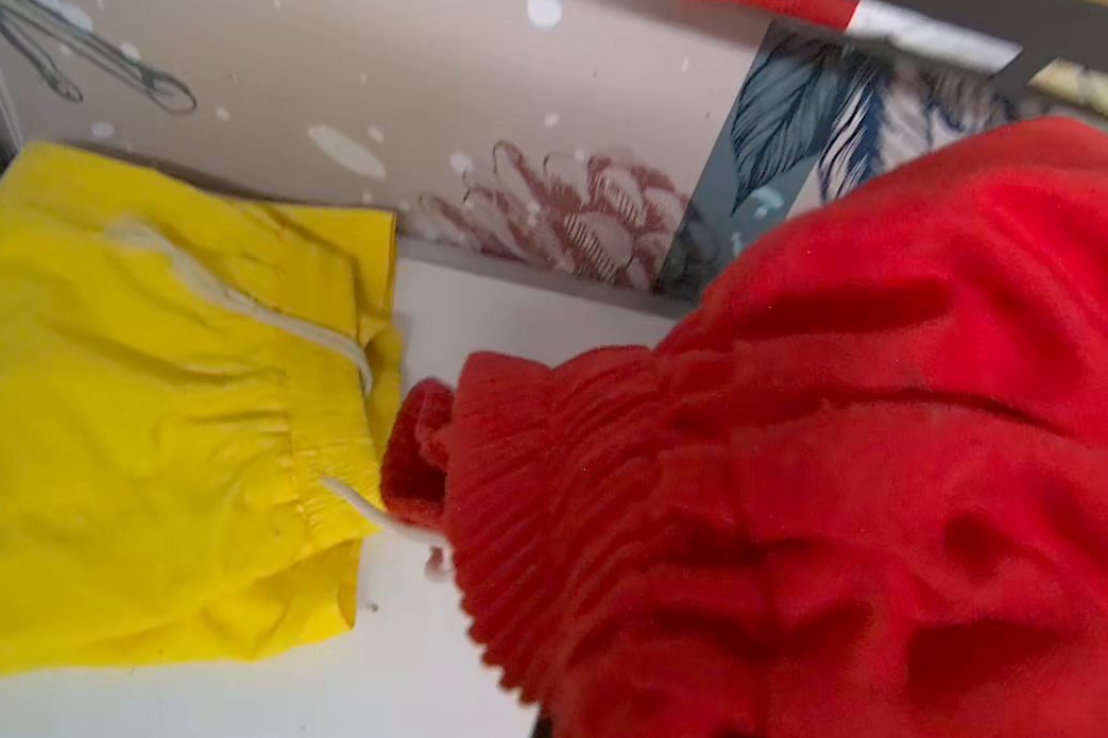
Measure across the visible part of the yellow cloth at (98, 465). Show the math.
Physical size: about 29.2 cm
Endpoints: (59, 666), (156, 175)
Size in the image = sqrt((156 - 59)^2 + (666 - 175)^2) = 500 px
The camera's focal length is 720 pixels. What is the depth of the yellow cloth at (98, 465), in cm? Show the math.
Distance = focal length * physical size / size in the image = 720 * 29.2 / 500 = 42.0 cm
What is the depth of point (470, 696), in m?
0.413
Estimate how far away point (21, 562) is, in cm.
36.4
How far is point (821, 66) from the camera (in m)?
0.514
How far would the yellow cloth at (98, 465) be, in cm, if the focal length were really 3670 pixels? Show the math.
Distance = focal length * physical size / size in the image = 3670 * 29.2 / 500 = 214.3 cm
